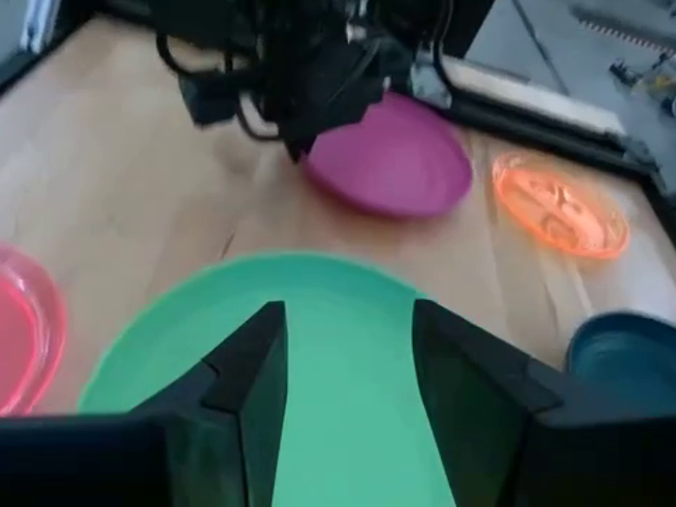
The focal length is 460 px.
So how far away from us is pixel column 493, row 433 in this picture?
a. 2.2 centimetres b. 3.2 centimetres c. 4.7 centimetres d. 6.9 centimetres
d
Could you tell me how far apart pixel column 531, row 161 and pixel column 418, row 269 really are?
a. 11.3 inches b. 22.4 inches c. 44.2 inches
a
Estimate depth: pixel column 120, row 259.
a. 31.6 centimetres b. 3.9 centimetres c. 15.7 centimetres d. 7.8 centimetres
a
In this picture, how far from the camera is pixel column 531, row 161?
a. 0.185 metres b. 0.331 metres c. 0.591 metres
c
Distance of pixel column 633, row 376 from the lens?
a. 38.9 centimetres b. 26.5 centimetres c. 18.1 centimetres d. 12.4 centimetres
a
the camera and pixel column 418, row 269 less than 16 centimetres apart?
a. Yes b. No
b
